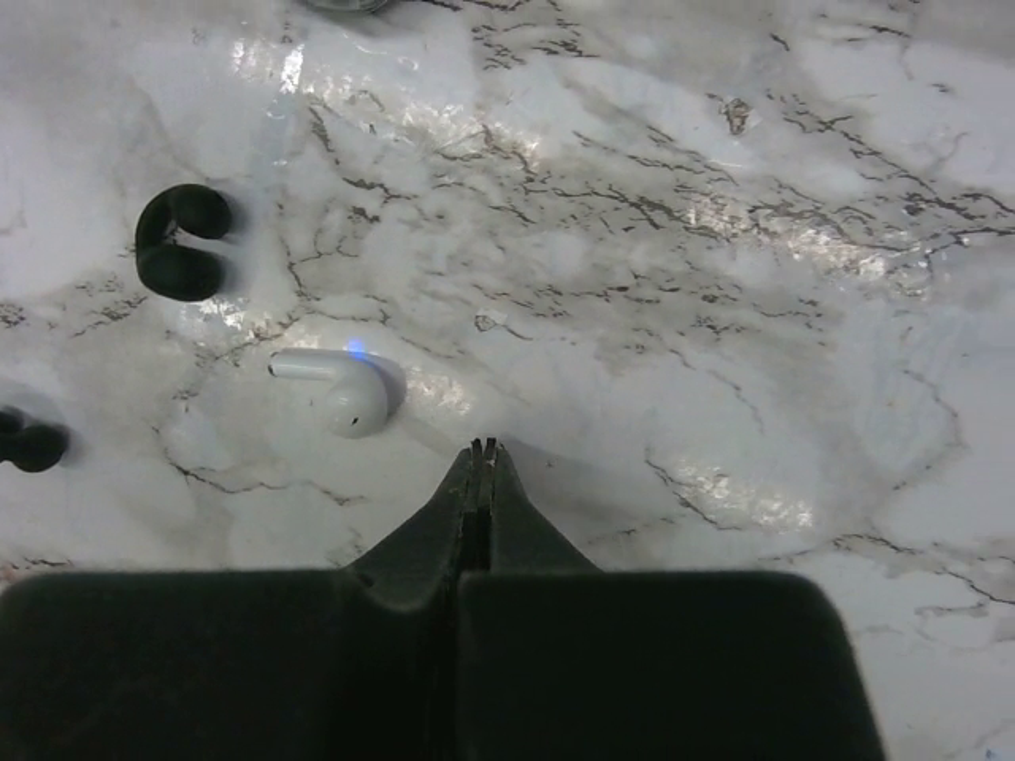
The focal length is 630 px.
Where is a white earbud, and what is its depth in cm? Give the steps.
Position in the image: (357, 397)
Edges: (301, 349), (381, 426)
Apparent size = sqrt((381 - 301)^2 + (426 - 349)^2) = 111 px
True size: about 2.8 cm
Distance from the camera = focal length * true size / apparent size = 630 * 2.8 / 111 = 15.9 cm
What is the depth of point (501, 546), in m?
0.089
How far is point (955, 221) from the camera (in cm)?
12.9
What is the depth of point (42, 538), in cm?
17.7
